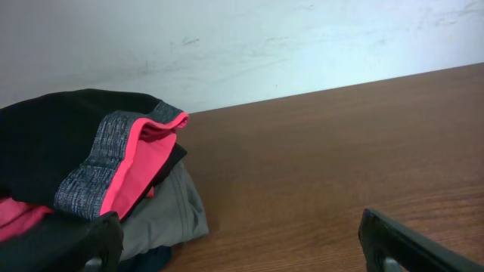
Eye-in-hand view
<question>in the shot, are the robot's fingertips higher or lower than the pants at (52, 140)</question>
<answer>Lower.</answer>
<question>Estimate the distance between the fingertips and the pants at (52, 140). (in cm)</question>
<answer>Approximately 22.5 cm.</answer>
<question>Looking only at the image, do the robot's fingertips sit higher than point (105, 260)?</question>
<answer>Yes.</answer>
